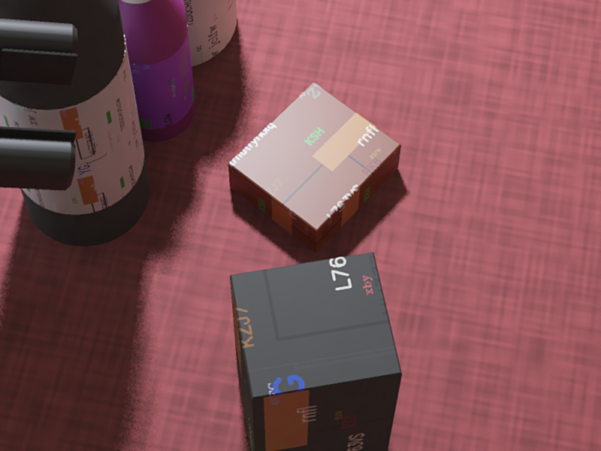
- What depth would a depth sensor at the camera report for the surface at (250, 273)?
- 70.0 centimeters.
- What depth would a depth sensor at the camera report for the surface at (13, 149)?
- 45.5 centimeters.
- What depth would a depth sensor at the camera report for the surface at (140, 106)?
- 85.0 centimeters.
